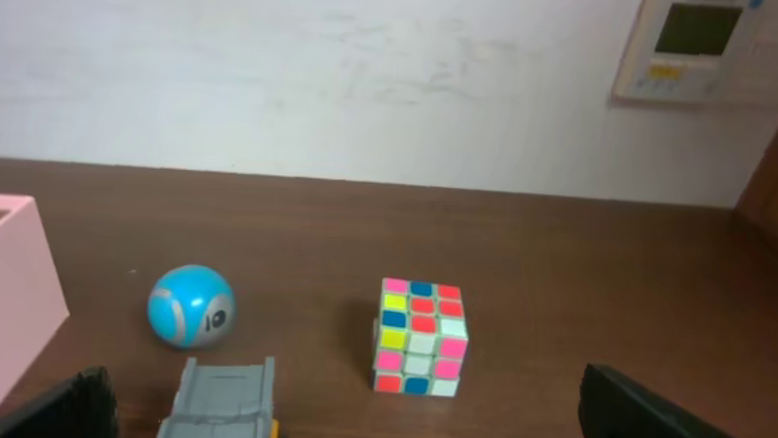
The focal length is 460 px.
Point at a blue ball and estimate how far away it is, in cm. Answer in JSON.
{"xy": [191, 309], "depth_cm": 30.6}
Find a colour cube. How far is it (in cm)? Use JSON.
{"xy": [419, 323], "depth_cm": 29.3}
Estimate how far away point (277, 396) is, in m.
0.306
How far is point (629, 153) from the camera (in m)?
0.608
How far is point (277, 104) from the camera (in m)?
0.583
